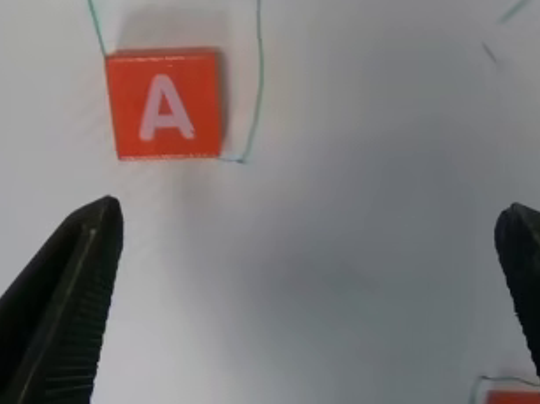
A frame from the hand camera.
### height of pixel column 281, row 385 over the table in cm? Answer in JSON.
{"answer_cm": 0.0}

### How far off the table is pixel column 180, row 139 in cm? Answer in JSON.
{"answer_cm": 1.5}

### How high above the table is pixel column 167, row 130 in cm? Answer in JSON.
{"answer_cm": 1.5}

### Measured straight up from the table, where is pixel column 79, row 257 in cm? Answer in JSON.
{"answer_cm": 7.9}

